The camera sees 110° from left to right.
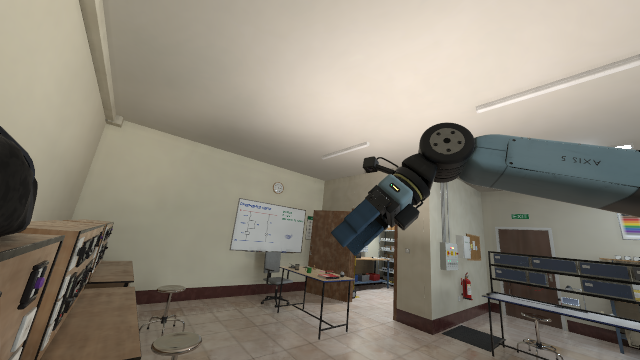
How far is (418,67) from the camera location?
2.16m

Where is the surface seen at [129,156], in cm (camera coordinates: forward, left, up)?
(397.4, 335.2, 41.4)

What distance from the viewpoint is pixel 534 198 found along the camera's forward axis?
5.52 meters

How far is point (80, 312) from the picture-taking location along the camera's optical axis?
58.68 inches

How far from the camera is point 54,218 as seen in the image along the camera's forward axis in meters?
2.63

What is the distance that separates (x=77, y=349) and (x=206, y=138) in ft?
12.76

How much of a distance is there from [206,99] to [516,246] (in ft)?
24.25

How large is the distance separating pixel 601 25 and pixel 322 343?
13.566 feet

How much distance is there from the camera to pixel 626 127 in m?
2.77

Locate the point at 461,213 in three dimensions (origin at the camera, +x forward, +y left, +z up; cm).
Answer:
(527.5, -330.5, -78.2)

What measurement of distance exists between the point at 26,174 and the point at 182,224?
446.4 cm

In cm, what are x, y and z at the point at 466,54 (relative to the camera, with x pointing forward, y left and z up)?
(196.8, -127.7, 109.4)

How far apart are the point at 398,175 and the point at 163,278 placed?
5044 mm

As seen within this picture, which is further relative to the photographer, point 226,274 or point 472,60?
point 226,274

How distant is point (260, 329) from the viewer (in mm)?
3309

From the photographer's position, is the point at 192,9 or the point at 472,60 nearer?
the point at 192,9

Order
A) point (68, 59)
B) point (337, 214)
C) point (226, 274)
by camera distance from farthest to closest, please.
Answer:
point (337, 214) → point (226, 274) → point (68, 59)

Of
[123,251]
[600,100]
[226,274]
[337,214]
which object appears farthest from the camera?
[337,214]

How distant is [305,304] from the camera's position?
4721 mm

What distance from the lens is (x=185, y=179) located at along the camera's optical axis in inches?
176.58

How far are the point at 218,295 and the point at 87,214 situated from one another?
2623 millimetres

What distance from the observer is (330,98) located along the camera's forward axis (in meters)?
2.78

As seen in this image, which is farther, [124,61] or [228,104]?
[228,104]
